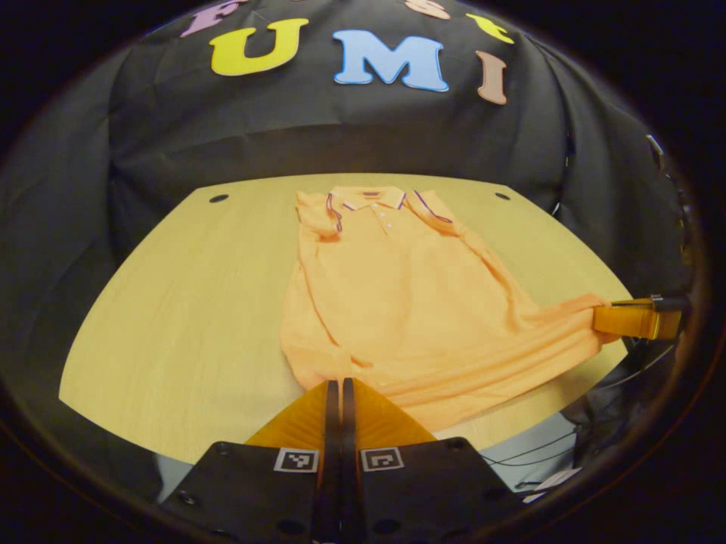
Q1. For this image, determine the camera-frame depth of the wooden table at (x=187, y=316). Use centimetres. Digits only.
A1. 25.5

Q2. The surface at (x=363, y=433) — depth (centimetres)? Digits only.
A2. 8.3

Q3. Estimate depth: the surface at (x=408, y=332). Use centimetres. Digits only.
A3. 26.5

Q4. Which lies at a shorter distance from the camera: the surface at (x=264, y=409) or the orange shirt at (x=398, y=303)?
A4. surface at (x=264, y=409)

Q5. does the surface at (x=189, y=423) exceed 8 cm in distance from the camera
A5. Yes.

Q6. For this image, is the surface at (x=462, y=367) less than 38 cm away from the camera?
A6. Yes.

